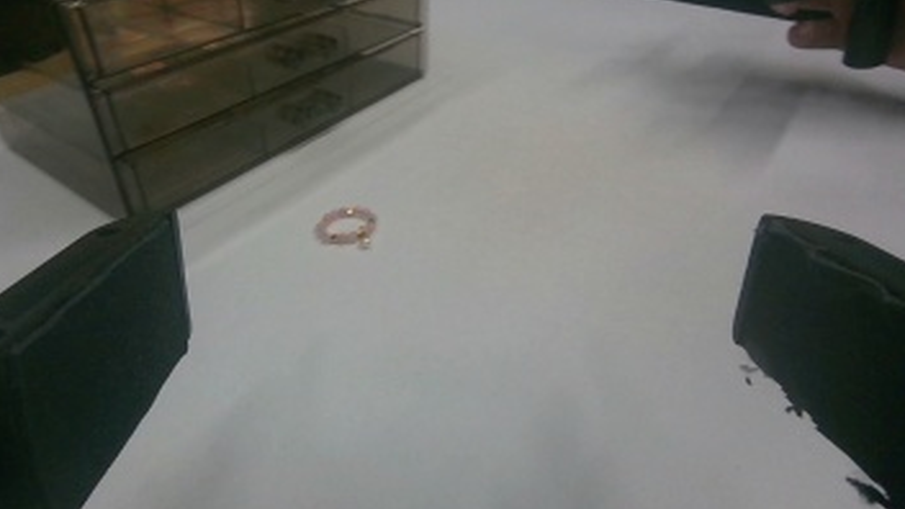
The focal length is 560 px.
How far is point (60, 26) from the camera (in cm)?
20.7
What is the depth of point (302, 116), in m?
0.322
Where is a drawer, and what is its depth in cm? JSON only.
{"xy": [170, 98], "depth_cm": 25.2}
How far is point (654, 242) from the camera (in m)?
0.261
